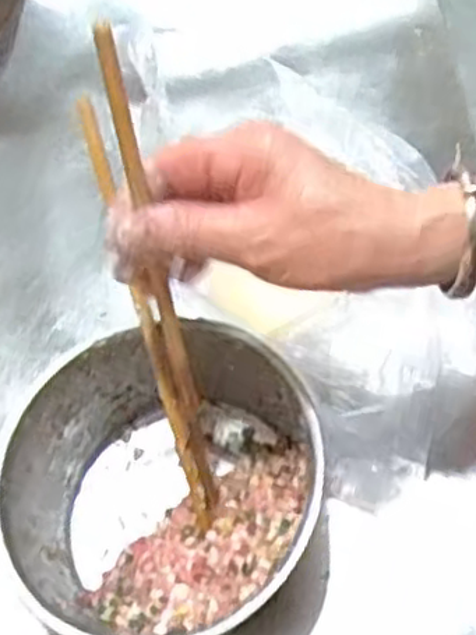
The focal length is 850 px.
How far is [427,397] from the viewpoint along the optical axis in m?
0.48

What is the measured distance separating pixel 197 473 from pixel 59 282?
181 millimetres

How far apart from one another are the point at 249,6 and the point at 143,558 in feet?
1.83

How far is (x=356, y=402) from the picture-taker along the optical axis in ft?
1.72

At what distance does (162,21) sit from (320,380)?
0.47 meters

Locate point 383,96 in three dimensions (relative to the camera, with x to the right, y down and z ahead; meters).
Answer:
(0.103, -0.157, 0.587)

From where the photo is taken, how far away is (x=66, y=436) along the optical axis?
48.9cm

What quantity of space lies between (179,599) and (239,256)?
0.631 feet

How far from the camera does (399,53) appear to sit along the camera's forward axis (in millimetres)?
602

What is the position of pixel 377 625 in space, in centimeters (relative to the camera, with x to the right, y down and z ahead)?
(7.9, 16.8, 49.4)

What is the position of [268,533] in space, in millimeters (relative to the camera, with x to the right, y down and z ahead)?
(17, 109, 458)

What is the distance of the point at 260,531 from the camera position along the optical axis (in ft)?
1.51

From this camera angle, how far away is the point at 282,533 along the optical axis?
1.504 ft

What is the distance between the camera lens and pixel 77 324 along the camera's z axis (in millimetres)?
575

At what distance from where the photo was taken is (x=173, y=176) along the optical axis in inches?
13.75

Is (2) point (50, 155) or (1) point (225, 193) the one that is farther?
(2) point (50, 155)

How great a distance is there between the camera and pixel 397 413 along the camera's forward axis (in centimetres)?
48.9

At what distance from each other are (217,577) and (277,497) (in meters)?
0.05

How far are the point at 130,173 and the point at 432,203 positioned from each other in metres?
0.12
